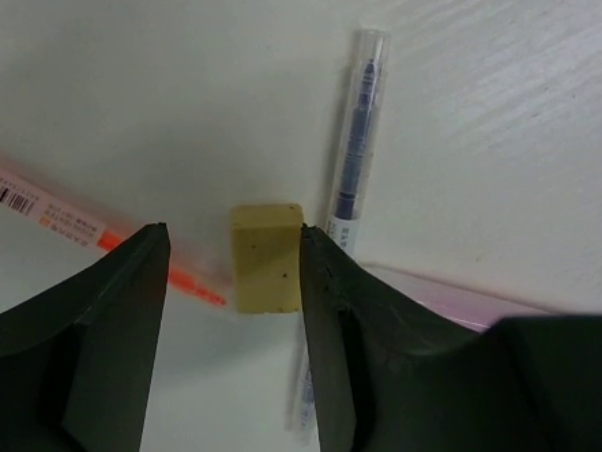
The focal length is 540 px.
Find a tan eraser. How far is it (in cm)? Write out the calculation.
Position in the image: (264, 230)
Edge pixels: (266, 204), (266, 312)
Size in pixels = 312 - 204 = 108 px
Real size ≈ 3.3 cm
Distance from the camera = focal length * real size / size in pixels = 540 * 3.3 / 108 = 16.5 cm
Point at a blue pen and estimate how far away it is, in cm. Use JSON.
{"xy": [367, 82], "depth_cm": 14.7}
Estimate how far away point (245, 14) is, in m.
0.14
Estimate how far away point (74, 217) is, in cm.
16.3
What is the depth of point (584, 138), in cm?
15.4
